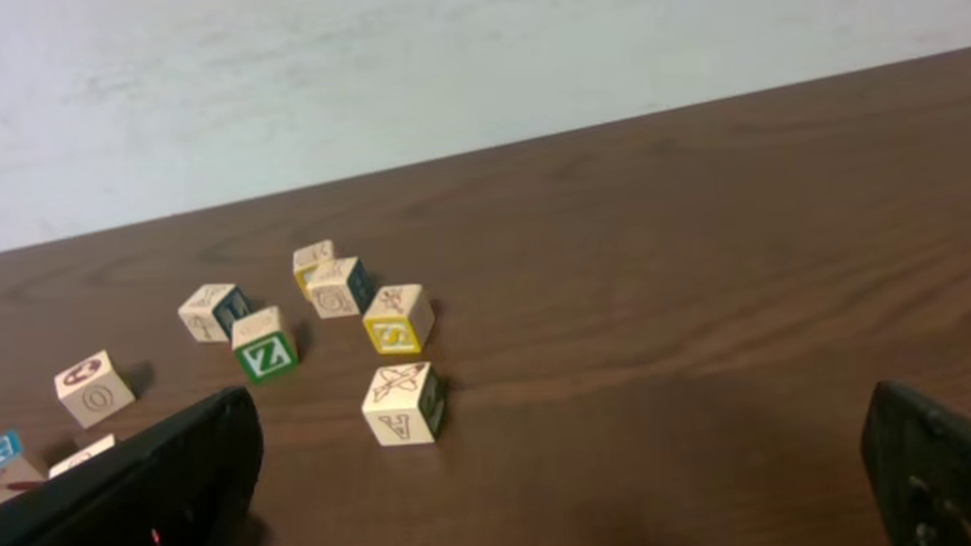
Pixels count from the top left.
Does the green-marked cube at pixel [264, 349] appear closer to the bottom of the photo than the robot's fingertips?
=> No.
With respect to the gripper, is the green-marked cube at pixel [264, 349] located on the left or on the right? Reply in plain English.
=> left
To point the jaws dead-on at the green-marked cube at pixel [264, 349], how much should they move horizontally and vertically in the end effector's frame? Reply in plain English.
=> The gripper should go 0.175 m left and 0.158 m down.
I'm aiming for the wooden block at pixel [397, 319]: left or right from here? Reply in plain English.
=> I'd say left.
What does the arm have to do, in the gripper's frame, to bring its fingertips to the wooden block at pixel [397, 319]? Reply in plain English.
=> In the end effector's own frame, reaching the wooden block at pixel [397, 319] takes a move of 0.093 m left, 0.138 m down and 0.235 m forward.
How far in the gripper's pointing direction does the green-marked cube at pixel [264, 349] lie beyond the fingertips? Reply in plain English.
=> It's 0.230 m.
